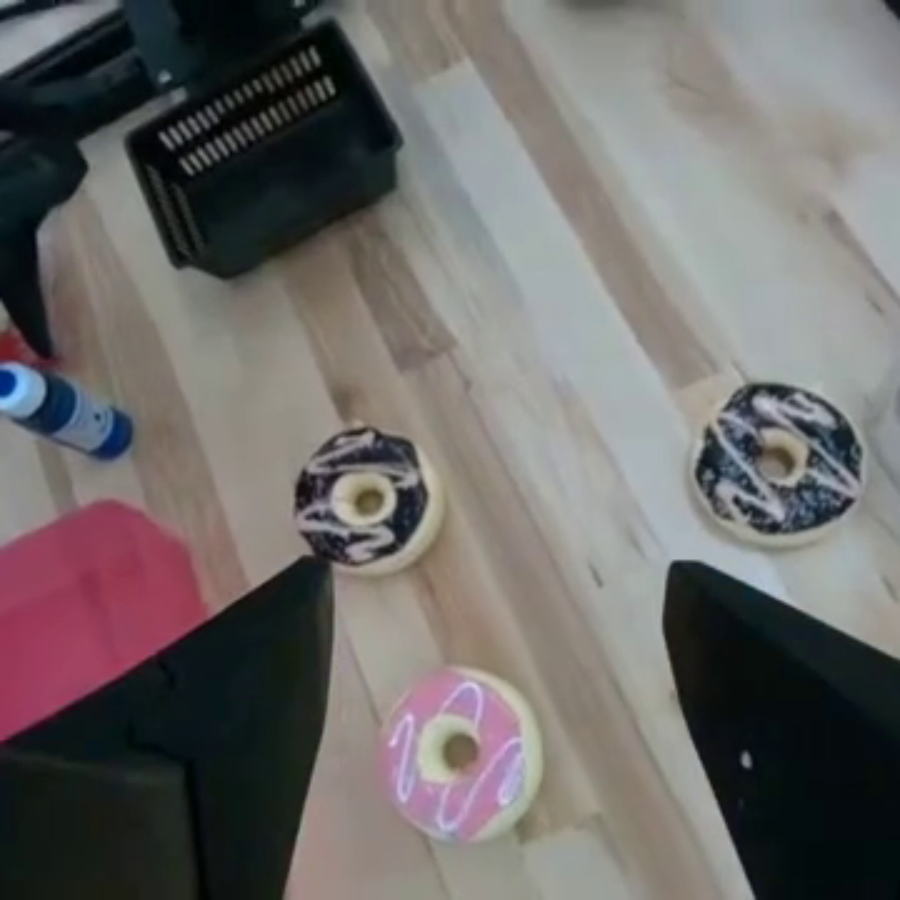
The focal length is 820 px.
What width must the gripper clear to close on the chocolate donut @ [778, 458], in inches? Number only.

3.0

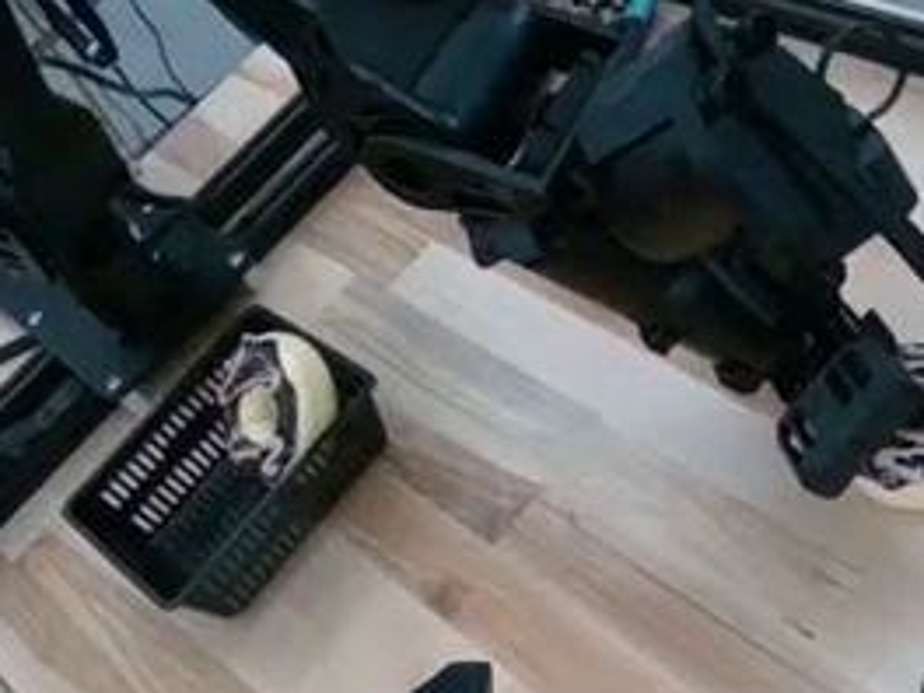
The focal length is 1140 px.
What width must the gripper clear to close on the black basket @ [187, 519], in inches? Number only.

4.3

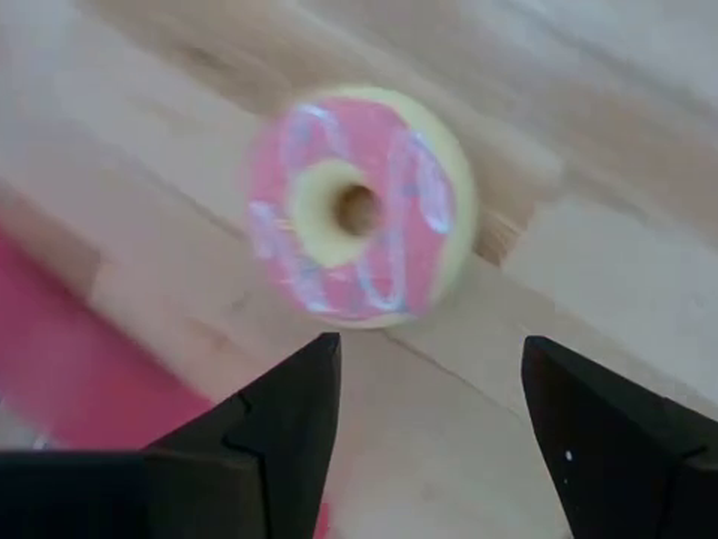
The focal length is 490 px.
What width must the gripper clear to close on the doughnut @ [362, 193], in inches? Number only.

3.0

